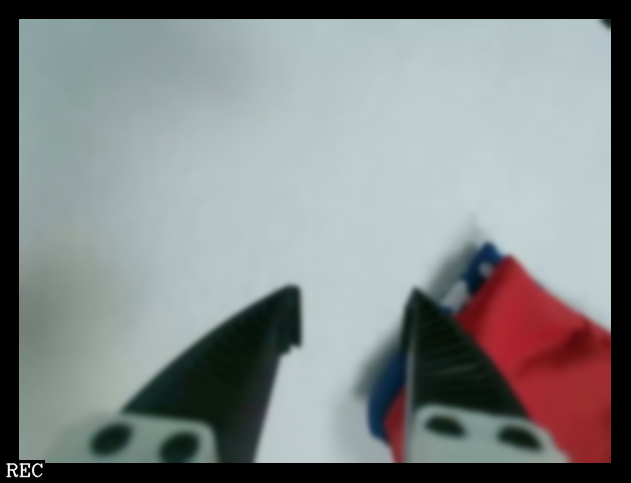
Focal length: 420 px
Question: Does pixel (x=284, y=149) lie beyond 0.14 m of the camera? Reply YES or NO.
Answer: YES.

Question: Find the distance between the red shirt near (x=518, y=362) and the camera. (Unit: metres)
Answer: Estimated at 0.269 m.

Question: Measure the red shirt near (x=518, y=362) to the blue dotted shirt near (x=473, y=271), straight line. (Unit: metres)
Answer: ~0.064 m

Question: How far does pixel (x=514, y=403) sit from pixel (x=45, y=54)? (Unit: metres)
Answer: Around 0.295 m.

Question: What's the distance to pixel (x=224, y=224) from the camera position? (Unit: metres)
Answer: Estimated at 0.263 m.

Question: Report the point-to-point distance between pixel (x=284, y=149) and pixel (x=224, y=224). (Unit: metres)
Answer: Just about 0.061 m.

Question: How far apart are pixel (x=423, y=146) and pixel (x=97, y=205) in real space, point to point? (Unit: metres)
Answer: Looks like 0.211 m.

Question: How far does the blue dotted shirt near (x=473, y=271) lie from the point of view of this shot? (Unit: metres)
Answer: Looks like 0.277 m.

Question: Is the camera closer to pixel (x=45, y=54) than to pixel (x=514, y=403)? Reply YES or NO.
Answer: NO.

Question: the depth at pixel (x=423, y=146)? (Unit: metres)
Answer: 0.282 m, roughly.

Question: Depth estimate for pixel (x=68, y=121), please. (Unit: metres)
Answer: Roughly 0.248 m from the viewpoint.

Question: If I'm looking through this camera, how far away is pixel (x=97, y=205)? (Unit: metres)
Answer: It's about 0.252 m away.

